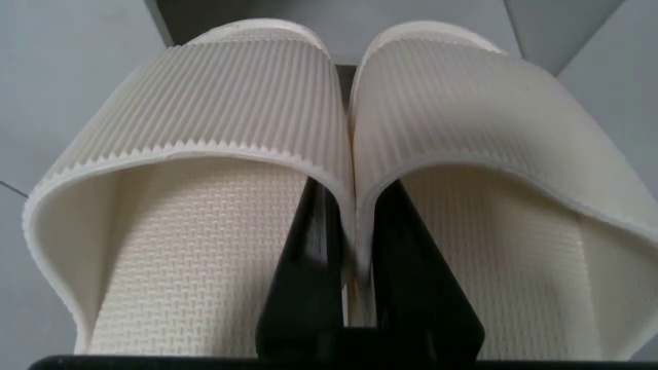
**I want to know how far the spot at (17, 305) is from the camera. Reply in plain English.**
The spot at (17, 305) sits about 20.9 inches away.

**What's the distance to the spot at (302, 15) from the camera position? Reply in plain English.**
The spot at (302, 15) sits about 11.1 inches away.

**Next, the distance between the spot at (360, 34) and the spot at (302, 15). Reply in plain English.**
About 2.1 inches.

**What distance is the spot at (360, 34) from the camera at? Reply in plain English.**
Maybe 10.5 inches.

